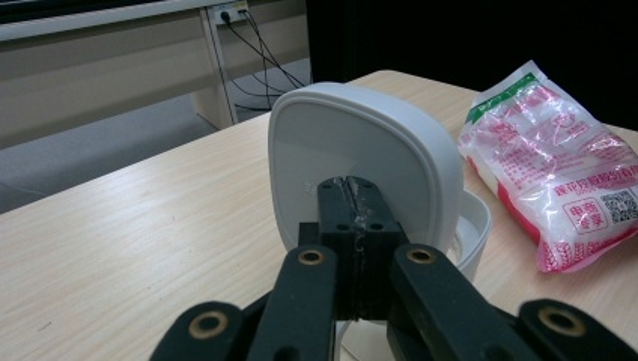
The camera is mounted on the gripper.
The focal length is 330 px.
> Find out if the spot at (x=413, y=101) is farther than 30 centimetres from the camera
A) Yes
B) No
A)
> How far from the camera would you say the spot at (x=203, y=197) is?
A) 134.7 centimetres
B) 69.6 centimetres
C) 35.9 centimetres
C)
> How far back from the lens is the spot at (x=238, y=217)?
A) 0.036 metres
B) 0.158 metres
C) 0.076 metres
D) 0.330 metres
D)
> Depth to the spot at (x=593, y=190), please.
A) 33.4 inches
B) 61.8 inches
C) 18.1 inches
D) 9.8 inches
D)
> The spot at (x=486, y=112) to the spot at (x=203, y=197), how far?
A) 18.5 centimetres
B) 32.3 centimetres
B)
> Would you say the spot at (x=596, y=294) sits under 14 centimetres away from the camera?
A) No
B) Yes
A)
